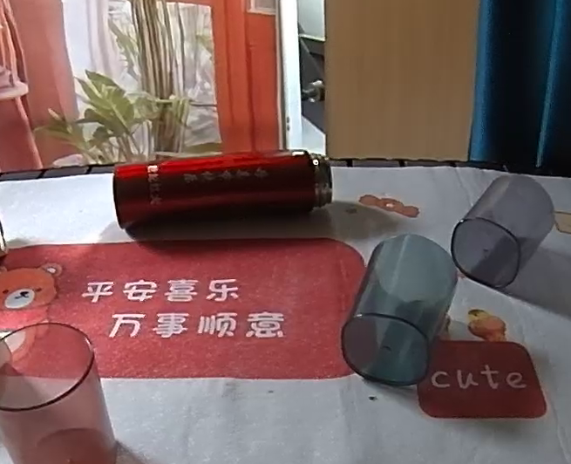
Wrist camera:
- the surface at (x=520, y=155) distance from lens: 77.0 cm.
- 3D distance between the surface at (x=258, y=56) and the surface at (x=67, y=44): 35.3 cm.
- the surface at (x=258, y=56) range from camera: 104.7 cm.
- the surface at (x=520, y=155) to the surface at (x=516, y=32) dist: 15.4 cm.
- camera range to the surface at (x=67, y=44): 111.2 cm.
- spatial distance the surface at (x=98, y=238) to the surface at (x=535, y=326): 39.8 cm.
